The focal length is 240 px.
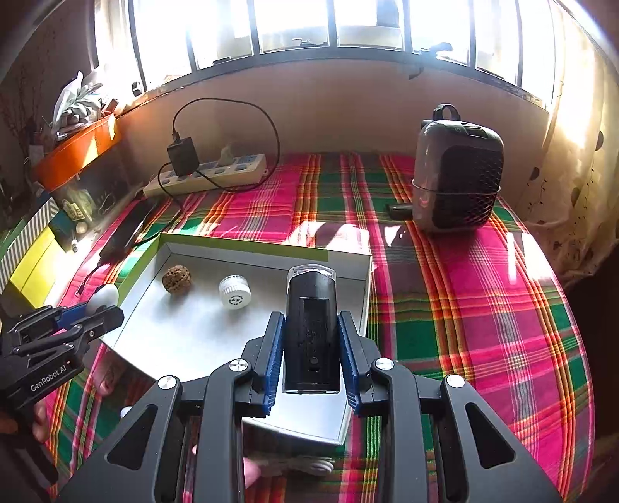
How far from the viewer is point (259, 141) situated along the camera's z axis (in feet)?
1.431

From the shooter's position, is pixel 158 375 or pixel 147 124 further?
pixel 147 124

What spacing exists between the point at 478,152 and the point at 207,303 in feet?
1.022

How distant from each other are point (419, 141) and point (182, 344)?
305 mm

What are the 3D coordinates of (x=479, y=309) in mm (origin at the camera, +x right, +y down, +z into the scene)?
(165, 48, 183)

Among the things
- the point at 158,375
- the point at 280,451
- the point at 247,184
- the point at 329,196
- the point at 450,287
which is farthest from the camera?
the point at 247,184

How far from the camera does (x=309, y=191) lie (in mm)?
342

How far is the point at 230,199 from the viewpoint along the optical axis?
349mm

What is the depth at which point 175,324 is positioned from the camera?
20.1 centimetres

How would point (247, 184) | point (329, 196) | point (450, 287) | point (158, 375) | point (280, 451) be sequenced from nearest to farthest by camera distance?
point (280, 451), point (158, 375), point (450, 287), point (329, 196), point (247, 184)

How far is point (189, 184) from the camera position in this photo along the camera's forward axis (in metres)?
0.377

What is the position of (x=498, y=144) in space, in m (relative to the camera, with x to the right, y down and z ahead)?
(0.203, -0.123, 0.171)

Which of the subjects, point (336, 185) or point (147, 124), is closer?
point (336, 185)

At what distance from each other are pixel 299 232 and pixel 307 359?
7.51 inches

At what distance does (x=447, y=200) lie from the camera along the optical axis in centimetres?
21.5

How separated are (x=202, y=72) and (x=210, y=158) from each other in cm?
20.0

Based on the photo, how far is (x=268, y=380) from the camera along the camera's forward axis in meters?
0.071

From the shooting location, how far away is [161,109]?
0.373 m

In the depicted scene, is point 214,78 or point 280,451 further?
point 214,78

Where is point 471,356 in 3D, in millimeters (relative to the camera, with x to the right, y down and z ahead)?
(139, 82, 154)

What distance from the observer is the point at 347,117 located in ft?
1.271

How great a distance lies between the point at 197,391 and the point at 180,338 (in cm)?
15.2

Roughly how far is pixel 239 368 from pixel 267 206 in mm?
275
